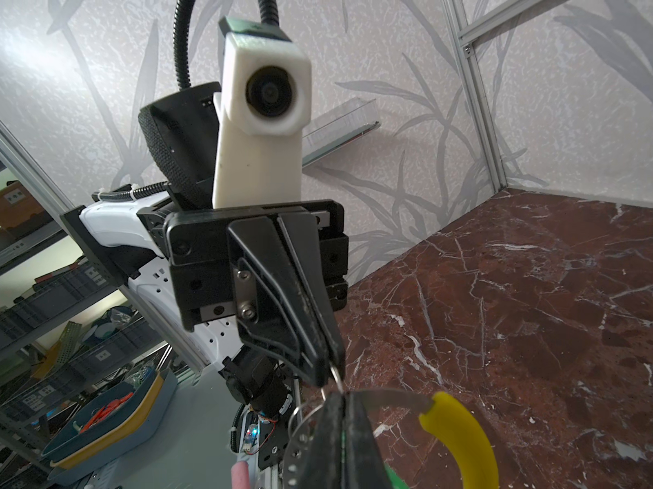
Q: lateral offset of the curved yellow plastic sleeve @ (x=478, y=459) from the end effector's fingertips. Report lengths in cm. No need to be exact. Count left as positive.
-5
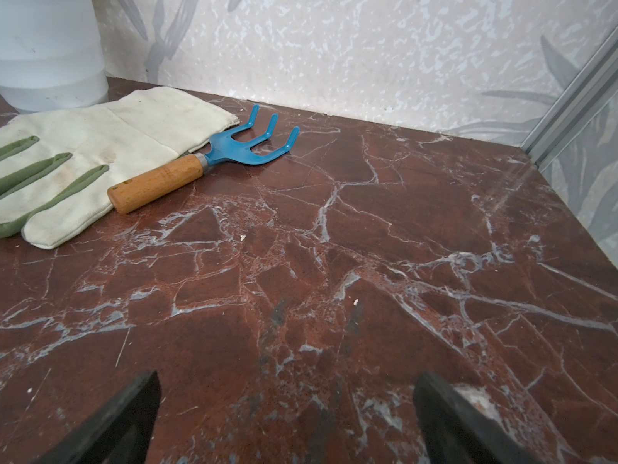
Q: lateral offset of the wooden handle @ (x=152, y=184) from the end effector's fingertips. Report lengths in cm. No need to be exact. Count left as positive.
11
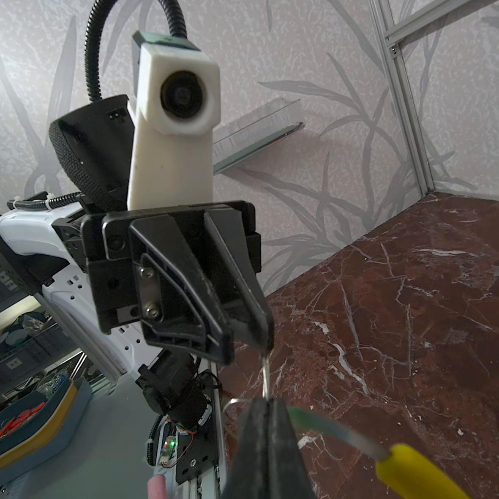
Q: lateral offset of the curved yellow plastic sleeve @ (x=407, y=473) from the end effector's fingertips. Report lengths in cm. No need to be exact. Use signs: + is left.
-5
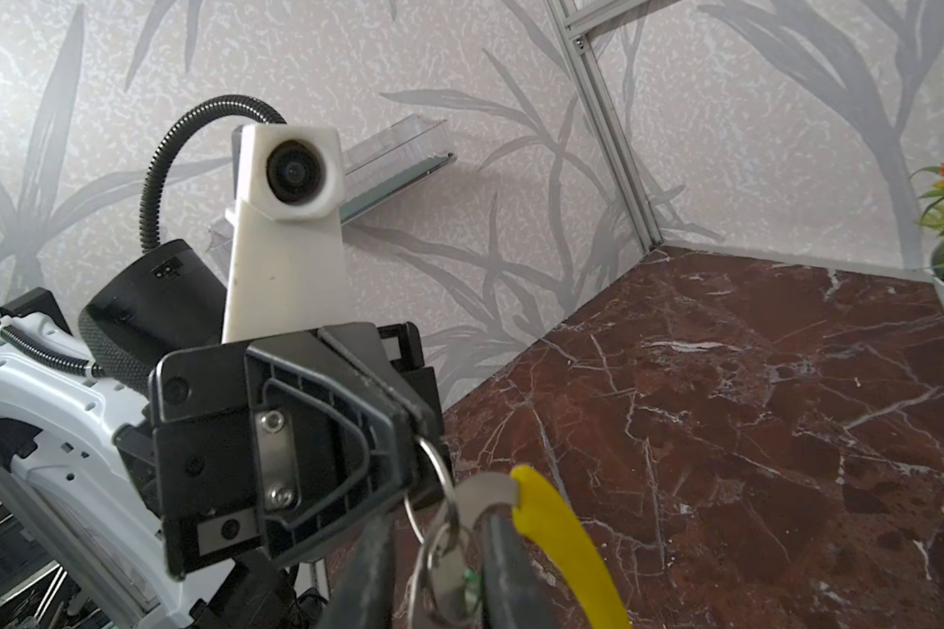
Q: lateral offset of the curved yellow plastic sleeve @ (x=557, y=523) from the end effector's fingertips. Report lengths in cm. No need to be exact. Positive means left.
-3
